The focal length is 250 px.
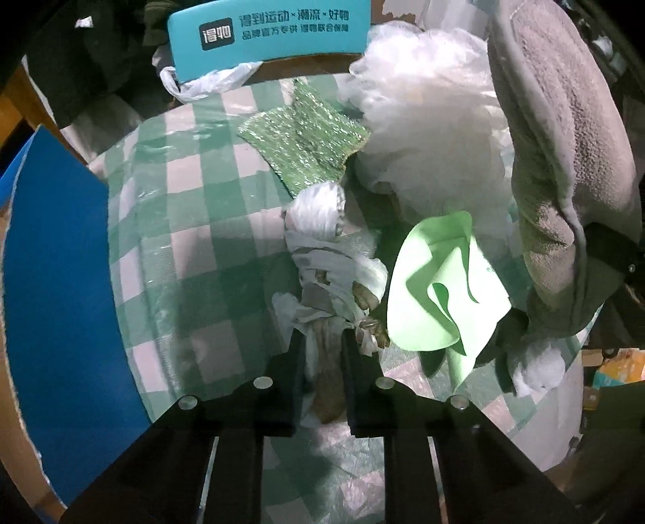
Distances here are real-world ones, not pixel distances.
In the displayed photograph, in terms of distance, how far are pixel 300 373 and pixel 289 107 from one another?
0.20m

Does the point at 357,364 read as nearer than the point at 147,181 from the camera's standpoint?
Yes

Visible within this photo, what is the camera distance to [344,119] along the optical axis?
14.6cm

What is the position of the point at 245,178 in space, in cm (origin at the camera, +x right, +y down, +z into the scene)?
(-5.5, -6.8, 16.6)

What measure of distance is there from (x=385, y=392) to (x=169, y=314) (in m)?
0.13

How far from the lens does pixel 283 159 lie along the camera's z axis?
0.544ft

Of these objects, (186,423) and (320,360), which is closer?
(186,423)

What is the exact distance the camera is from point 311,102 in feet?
0.52

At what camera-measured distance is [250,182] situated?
16.6cm

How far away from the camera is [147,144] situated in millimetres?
148

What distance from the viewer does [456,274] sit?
0.357ft

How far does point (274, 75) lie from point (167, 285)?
0.38 metres

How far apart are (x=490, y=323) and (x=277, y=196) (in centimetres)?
15.8

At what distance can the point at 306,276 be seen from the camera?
0.13 meters

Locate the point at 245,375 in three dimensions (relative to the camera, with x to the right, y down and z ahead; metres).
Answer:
(-0.045, 0.062, 0.134)

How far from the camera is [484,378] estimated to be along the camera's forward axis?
15.4 cm

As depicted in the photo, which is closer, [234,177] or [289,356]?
[289,356]

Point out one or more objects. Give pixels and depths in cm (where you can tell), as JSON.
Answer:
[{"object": "light green cloth", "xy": [439, 282]}, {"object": "glittery green scouring cloth", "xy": [306, 145], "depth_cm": 16.3}, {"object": "teal cardboard box", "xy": [270, 36]}, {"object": "green checked table", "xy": [193, 225], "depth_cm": 14.8}, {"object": "blue box", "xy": [60, 258]}]
